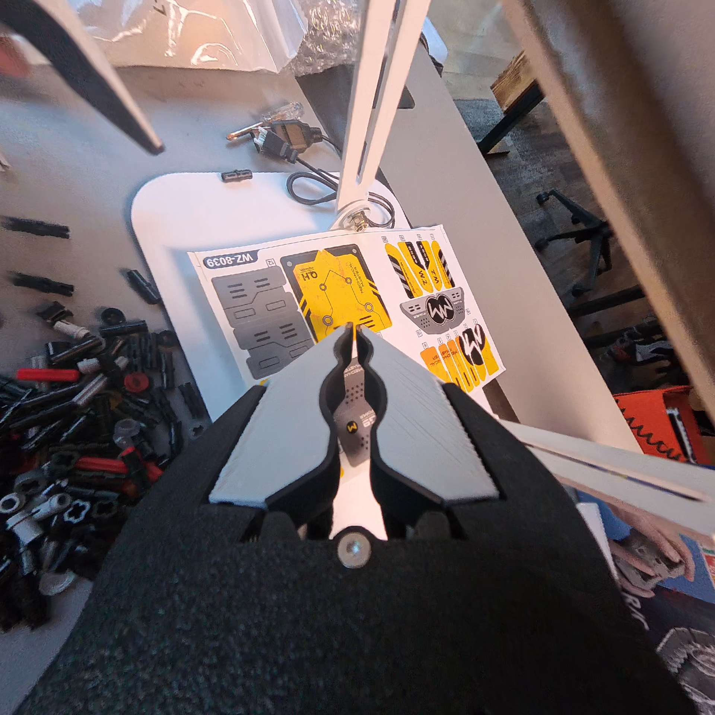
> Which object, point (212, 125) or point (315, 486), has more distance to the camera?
point (212, 125)
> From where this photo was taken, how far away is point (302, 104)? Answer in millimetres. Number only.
207
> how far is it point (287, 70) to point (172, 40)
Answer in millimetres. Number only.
83
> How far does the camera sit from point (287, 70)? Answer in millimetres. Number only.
207
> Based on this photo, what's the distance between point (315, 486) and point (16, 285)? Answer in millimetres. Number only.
142
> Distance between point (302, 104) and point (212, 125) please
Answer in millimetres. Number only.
71
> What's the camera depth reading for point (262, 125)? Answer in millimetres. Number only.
183
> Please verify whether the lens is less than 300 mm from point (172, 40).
yes
